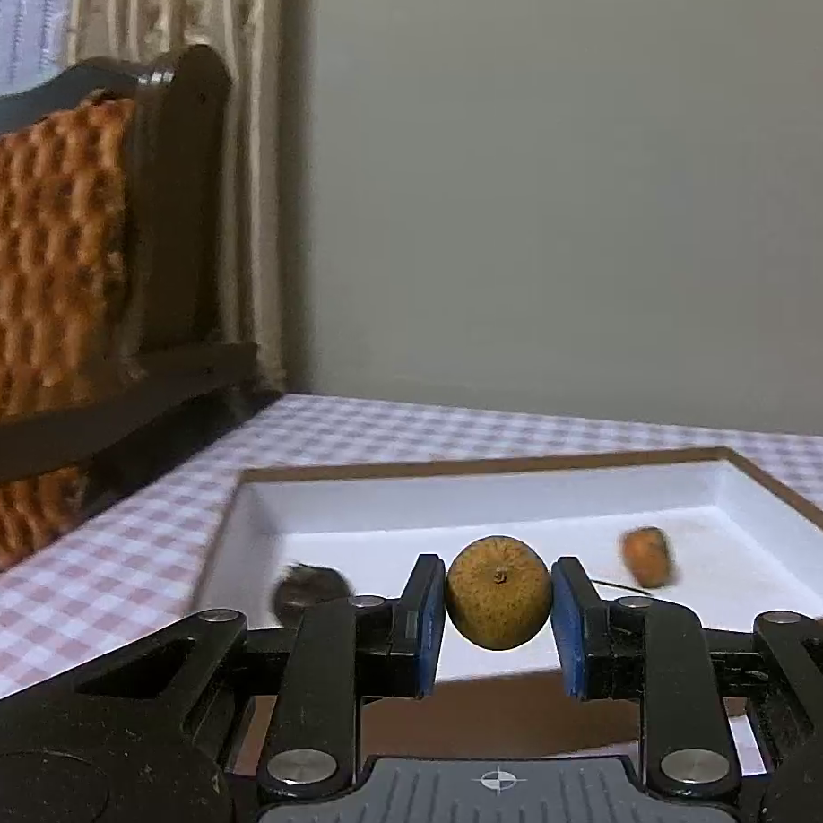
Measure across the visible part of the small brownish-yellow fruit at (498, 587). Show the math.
Physical size ≈ 2.4 cm
Opposite edges: (498, 536), (498, 649)
Size in the image = 649 − 536 = 113 px
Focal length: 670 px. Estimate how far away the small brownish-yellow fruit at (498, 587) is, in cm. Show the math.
Distance from the camera = focal length × physical size / size in the image = 670 × 2.4 / 113 = 14.2 cm
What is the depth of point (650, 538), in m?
0.359
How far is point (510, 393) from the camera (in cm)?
73.0
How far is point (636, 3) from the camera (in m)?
0.589
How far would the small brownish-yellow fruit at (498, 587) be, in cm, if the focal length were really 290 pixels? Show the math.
Distance from the camera = focal length × physical size / size in the image = 290 × 2.4 / 113 = 6.2 cm
